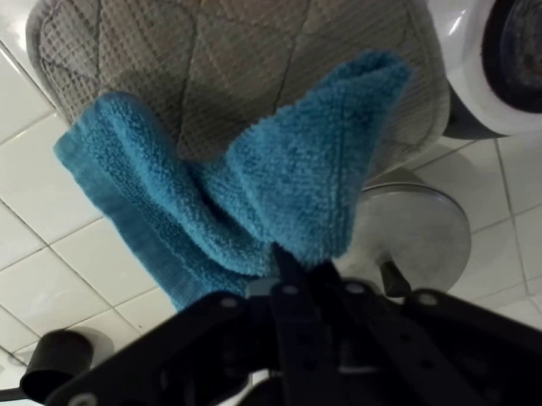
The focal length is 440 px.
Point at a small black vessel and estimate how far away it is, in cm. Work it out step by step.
Position in the image: (60, 359)
Edge pixels: (1, 401), (87, 337)
Apparent span = sqrt((87 - 1)^2 + (401 - 337)^2) = 107 px
Physical span ≈ 12.7 cm
Distance from the camera = focal length * physical span / apparent span = 440 * 12.7 / 107 = 52.2 cm
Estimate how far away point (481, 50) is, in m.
0.320
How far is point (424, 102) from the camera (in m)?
0.223
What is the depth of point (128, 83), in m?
0.233
